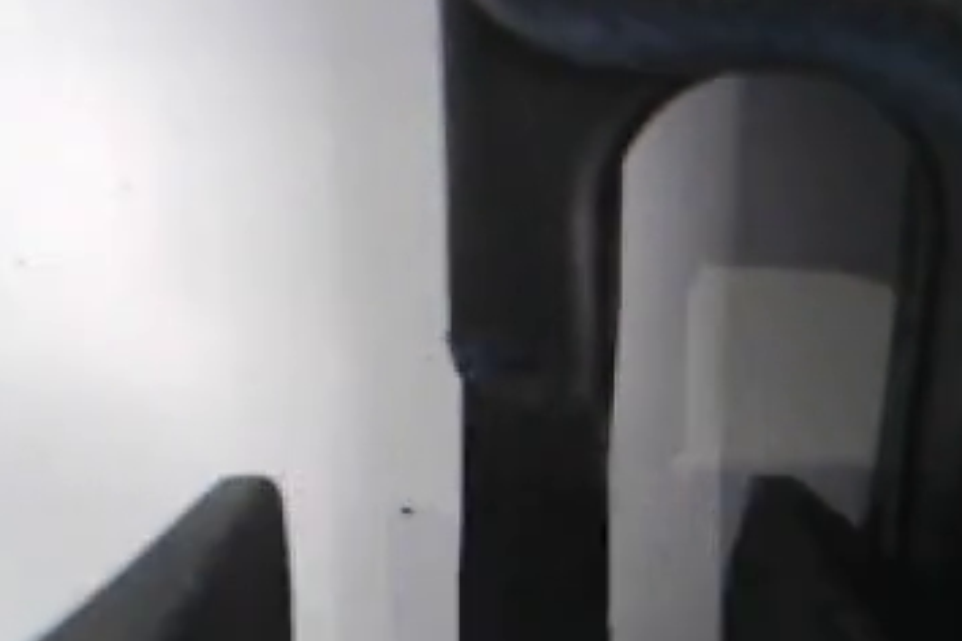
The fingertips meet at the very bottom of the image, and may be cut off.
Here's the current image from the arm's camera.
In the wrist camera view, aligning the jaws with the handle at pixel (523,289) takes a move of 0.1 cm to the right and 3.4 cm up.
